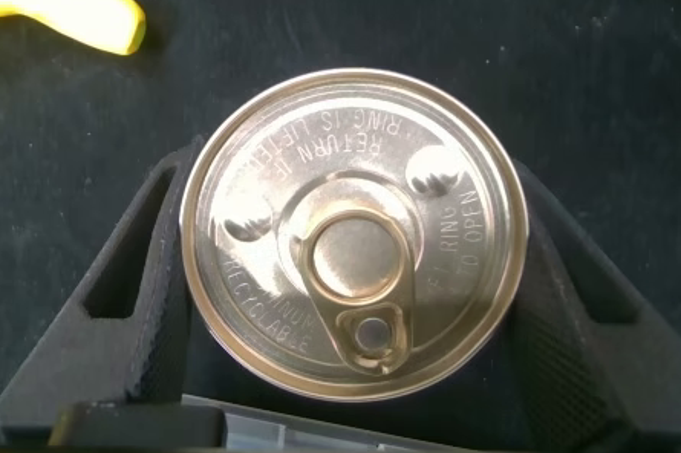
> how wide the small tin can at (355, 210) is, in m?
0.069
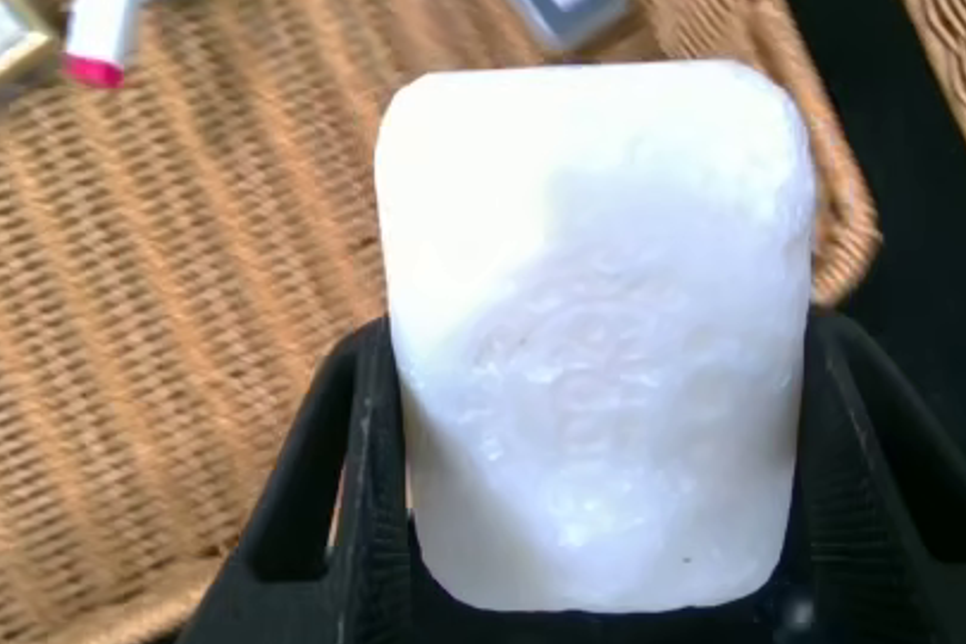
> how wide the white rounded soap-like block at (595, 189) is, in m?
0.057
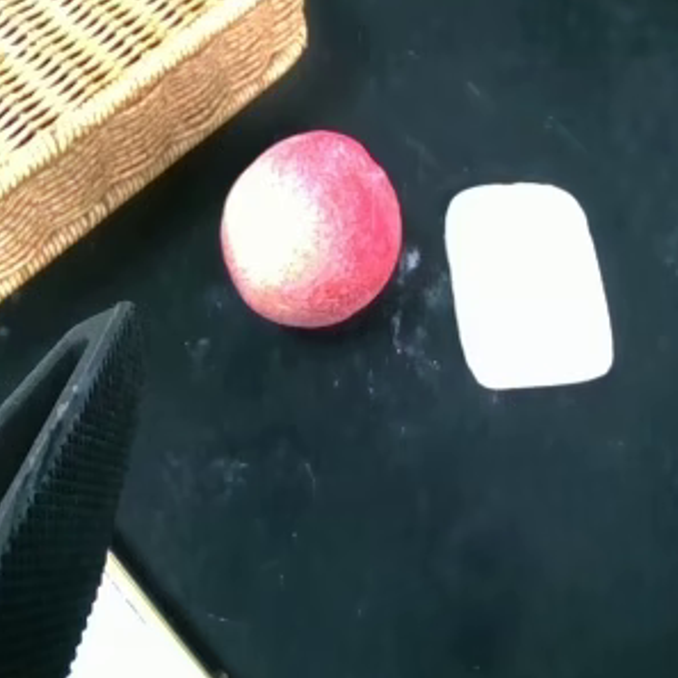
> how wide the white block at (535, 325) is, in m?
0.063
